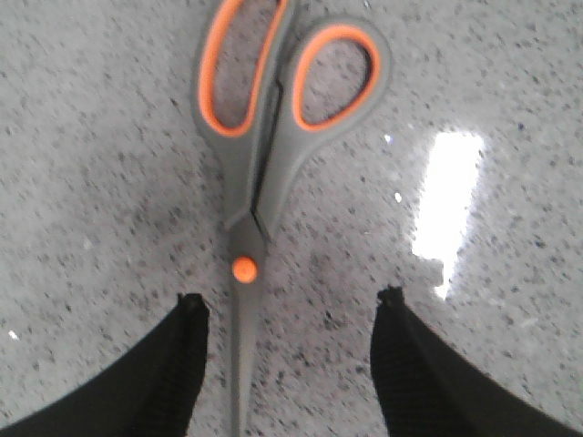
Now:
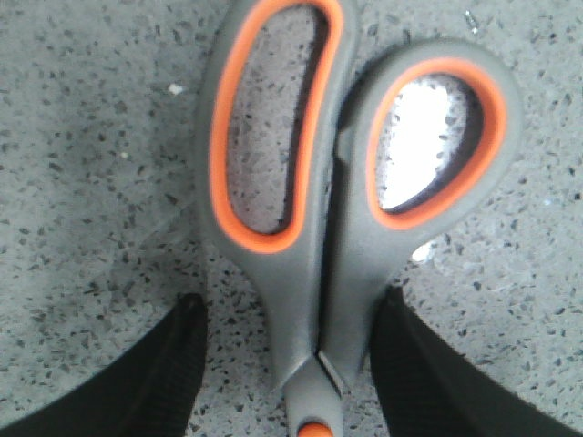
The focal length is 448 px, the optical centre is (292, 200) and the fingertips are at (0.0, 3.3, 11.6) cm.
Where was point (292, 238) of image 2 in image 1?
[244, 129]
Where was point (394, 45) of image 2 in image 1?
[319, 18]
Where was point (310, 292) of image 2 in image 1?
[252, 167]
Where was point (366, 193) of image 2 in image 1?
[292, 104]
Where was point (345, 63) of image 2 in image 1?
[288, 22]
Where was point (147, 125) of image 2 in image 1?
[164, 54]
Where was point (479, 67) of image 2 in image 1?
[368, 34]
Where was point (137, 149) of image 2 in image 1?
[156, 69]
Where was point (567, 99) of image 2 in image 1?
[425, 58]
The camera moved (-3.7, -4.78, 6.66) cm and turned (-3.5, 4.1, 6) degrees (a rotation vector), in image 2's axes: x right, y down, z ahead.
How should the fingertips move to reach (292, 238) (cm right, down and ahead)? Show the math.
Same point in image 1: (244, 129)
Lens distortion: small
Without the rotation = (244, 129) rotated by (3.5, -4.1, -6) degrees = (202, 107)
Parallax in y = 107 - 238 = -131 px
Pixels from centre = 107 - 200 = -93 px
Depth = (focal length * move down - pixels from centre * move ahead) / parallax = (448 * (-4.78) - (-93) * 6.66) / (-131) = (-2141.44 - (-619.38)) / (-131) = -1522.06 / (-131) = 11.6 cm
Right of the camera = (x - centre x) * depth / focal length = (292 - 292) * 11.6 / 448 = 0.0 cm
Down from the camera = (y - centre y) * depth / focal length = (238 - 200) * 11.6 / 448 = 1.0 cm
Offset = (right, down, depth) - fingertips = (0.0, 1.0, 11.6) - (0.0, 3.3, 11.6) = (0.0, -2.3, 0.0) cm
Between the fingers? no
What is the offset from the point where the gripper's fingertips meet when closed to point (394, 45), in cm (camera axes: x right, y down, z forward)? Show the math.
Same point in image 1: (319, 18)
Lens distortion: small
Without the rotation = (319, 18) rotated by (3.5, -4.1, -6) degrees = (266, -15)
Parallax in x = 266 - 394 = -128 px
Pixels from centre = 266 - 292 = -26 px
Depth = (focal length * move right - pixels from centre * move ahead) / parallax = (448 * (-3.7) - (-26) * 6.66) / (-128) = (-1657.6 - (-173.16)) / (-128) = -1484.44 / (-128) = 11.6 cm
Right of the camera = (x - centre x) * depth / focal length = (394 - 292) * 11.6 / 448 = 2.6 cm
Down from the camera = (y - centre y) * depth / focal length = (45 - 200) * 11.6 / 448 = -4.0 cm
Offset = (right, down, depth) - fingertips = (2.6, -4.0, 11.6) - (0.0, 3.3, 11.6) = (2.6, -7.3, 0.0) cm
Between the fingers? no
